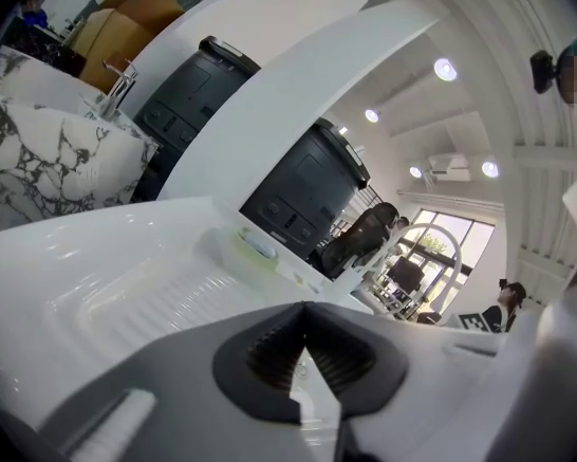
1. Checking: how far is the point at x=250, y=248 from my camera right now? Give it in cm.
33.8 cm
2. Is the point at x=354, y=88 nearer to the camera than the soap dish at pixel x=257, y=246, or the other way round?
The soap dish at pixel x=257, y=246
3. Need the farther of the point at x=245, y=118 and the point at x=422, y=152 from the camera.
The point at x=422, y=152
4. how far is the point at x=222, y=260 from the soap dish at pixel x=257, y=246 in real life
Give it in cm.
8.0 cm
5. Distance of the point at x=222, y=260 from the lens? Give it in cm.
32.4 cm
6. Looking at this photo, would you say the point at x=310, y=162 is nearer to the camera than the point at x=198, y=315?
No
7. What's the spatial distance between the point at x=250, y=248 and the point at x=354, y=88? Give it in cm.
638.9 cm
